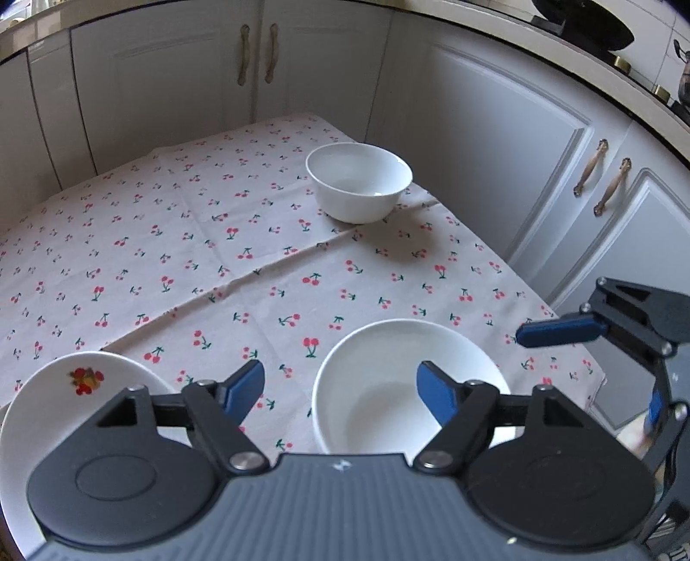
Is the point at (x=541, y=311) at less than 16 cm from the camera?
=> No.
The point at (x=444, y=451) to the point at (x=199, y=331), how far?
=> 22.4 cm.
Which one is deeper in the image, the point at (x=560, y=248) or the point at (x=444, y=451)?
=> The point at (x=560, y=248).
